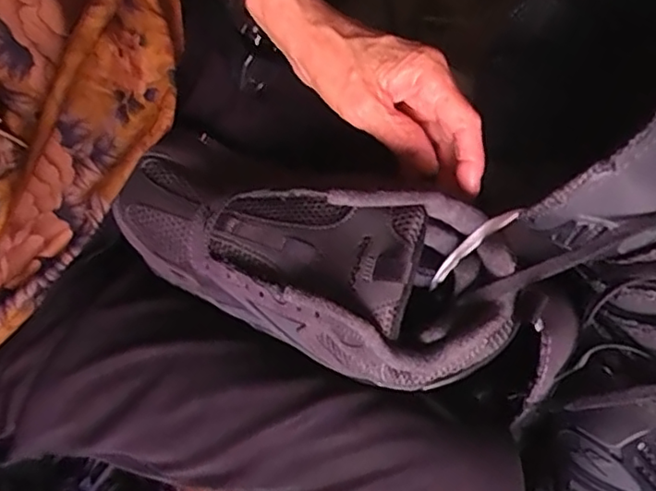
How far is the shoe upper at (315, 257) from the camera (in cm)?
34.5
